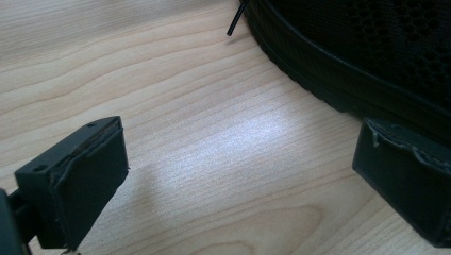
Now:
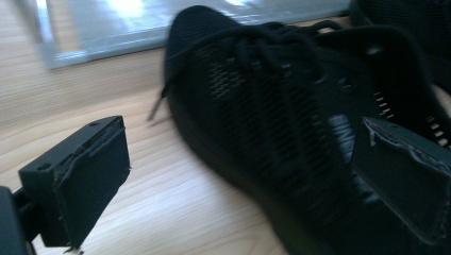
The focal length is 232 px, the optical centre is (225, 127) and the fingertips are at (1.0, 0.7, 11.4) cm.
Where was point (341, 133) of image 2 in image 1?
out of view
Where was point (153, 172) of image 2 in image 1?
[235, 97]
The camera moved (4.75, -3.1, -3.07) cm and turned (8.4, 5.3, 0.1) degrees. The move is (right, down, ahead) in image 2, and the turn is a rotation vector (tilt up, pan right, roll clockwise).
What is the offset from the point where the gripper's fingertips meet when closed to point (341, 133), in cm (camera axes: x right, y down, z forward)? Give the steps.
Match in image 1: out of view, so can't triangulate
Estimated depth ≈ 14.0 cm
Right of the camera = (x - centre x) × depth / focal length = (341 - 225) × 14.0 / 232 = 7.0 cm
Down from the camera = (y - centre y) × depth / focal length = (133 - 127) × 14.0 / 232 = 0.4 cm
From the fingertips = (right, down, depth) - fingertips = (7.0, 0.4, 14.0) - (1.0, 0.7, 11.4) = (6.0, -0.3, 2.6) cm
Is that point where the fingertips would close? no
